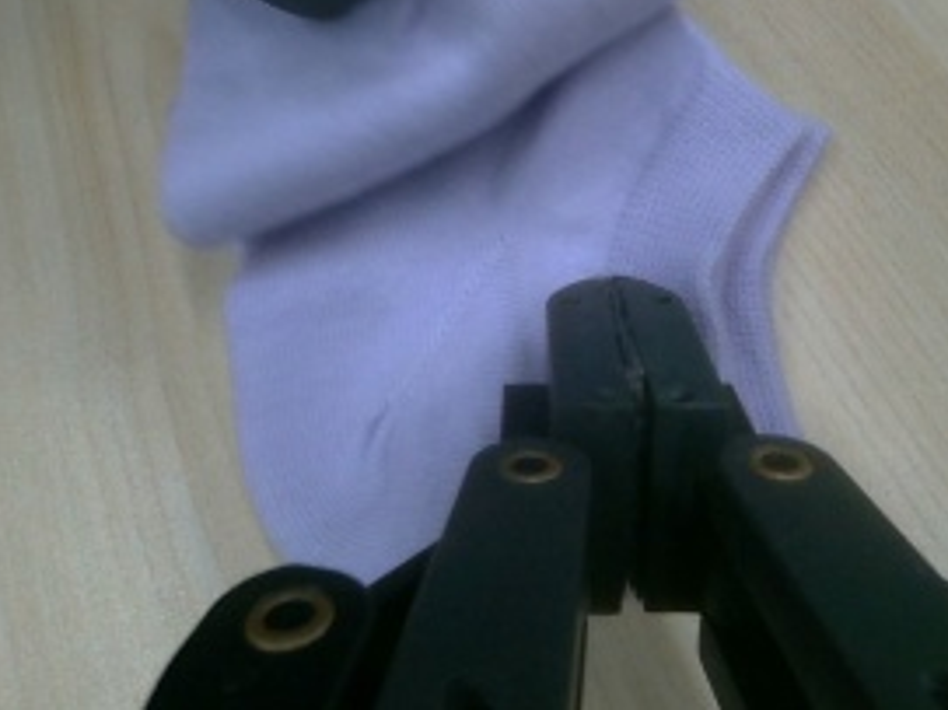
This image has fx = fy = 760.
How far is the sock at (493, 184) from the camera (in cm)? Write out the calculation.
Physical size ≈ 8.9 cm
Opposite edges: (238, 274), (756, 92)
Size in pixels = √((756 - 238)² + (274 - 92)²) = 549 px
Distance from the camera = focal length · physical size / size in pixels = 760 · 8.9 / 549 = 12.3 cm
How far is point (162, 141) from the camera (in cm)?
13.6
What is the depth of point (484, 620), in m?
0.05
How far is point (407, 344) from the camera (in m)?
0.10
